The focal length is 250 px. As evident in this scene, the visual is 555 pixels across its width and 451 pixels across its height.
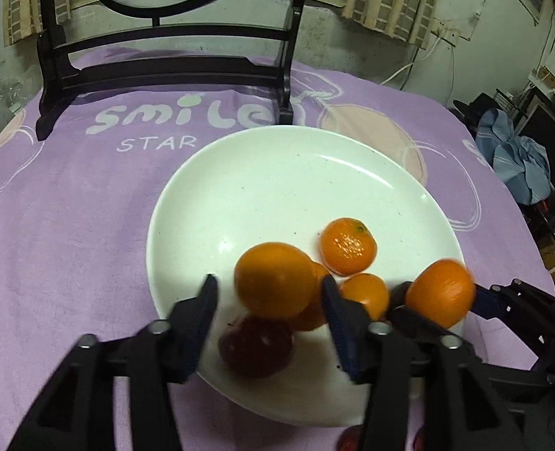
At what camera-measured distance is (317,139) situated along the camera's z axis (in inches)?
9.62

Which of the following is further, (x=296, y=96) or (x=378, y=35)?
(x=378, y=35)

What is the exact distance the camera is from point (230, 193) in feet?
0.677

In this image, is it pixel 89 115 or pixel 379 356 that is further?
pixel 89 115

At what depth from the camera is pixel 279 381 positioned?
0.129 meters

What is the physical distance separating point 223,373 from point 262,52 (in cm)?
97.2

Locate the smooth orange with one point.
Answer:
(275, 279)

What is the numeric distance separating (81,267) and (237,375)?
0.138 meters

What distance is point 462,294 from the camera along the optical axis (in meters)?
0.105

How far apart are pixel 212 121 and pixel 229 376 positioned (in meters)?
0.252

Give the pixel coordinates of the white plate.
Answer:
[268,168]

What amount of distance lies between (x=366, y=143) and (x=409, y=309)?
0.232 m

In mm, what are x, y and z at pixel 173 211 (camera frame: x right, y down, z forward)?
(-73, -10, 166)

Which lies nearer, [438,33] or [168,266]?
[168,266]

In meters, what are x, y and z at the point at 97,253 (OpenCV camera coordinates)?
(-0.136, 0.023, 0.156)

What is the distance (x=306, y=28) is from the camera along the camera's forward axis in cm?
70.1

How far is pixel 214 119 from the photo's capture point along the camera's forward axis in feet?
0.870

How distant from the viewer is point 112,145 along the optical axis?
21.6 centimetres

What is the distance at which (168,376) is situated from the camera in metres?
0.063
